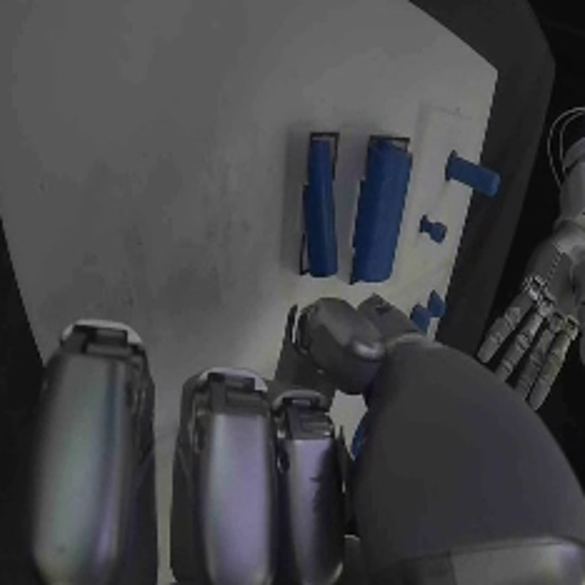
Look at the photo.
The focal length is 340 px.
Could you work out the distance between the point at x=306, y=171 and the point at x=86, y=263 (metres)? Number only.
0.113

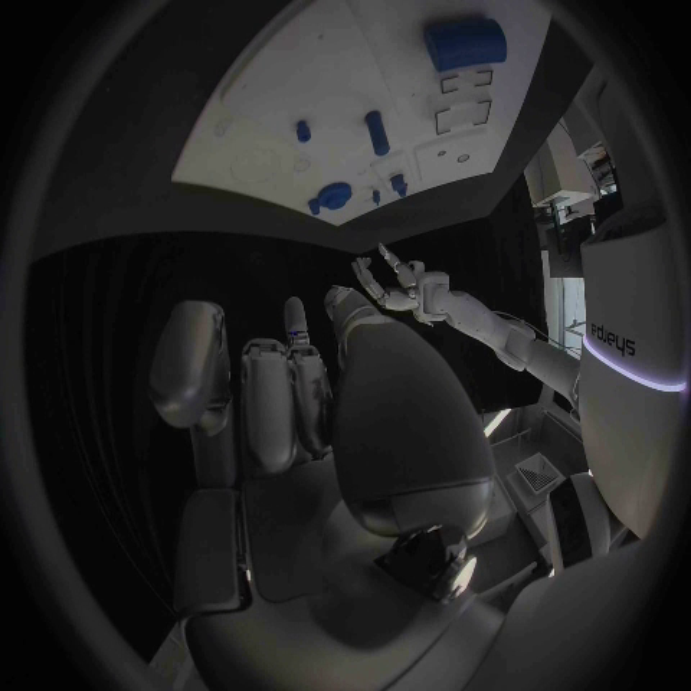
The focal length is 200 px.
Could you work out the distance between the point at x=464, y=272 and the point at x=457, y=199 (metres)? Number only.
0.865

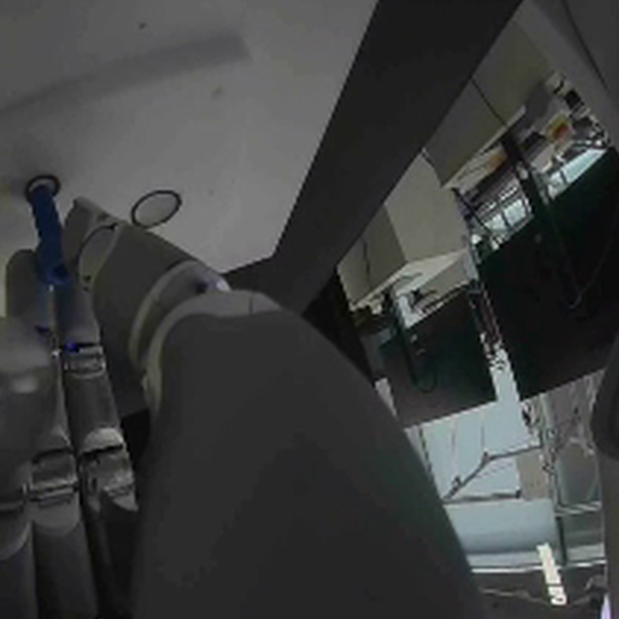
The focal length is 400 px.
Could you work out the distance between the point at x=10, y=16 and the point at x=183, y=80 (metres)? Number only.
0.054

